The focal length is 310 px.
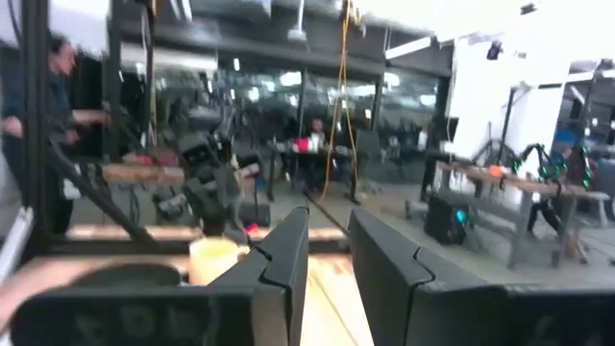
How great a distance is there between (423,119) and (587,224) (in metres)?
2.635

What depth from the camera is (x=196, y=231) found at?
0.861m

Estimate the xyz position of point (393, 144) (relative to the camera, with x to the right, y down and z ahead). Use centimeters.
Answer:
(145.4, -43.6, 513.8)

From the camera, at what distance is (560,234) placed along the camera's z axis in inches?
119.37

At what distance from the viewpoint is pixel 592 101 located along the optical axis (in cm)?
345.5

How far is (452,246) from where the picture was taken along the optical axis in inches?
131.26

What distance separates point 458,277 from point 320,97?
16.260ft

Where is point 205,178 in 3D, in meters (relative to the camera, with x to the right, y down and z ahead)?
(-0.165, 0.012, 0.518)

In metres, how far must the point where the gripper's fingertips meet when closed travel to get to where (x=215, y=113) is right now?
0.505

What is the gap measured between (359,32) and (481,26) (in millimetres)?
2090

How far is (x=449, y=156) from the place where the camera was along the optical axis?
4005mm

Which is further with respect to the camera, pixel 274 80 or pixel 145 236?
pixel 274 80

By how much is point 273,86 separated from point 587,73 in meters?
3.836

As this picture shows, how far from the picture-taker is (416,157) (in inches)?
204.41

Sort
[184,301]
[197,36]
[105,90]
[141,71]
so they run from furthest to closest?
[197,36] > [141,71] > [105,90] > [184,301]

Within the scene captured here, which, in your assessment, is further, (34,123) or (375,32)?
(375,32)

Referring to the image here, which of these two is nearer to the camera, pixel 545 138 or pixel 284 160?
pixel 545 138

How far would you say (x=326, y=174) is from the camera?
4834mm

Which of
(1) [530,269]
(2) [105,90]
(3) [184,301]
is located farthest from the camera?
(1) [530,269]

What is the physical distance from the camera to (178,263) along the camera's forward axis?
693 mm

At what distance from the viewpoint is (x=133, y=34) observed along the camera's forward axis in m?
3.623

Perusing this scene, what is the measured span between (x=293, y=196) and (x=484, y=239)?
2472mm

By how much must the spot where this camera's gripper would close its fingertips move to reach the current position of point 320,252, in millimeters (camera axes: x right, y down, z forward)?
(31, 197, 723)

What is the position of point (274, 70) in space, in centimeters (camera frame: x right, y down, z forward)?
(-46.2, -152.1, 473.7)

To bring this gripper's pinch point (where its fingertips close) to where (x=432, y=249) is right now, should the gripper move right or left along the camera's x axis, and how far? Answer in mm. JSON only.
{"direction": "right", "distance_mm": 1298}

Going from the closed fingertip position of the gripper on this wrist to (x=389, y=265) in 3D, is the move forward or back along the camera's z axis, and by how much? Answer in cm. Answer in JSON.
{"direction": "back", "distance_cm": 4.1}

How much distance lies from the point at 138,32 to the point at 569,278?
16.849 ft
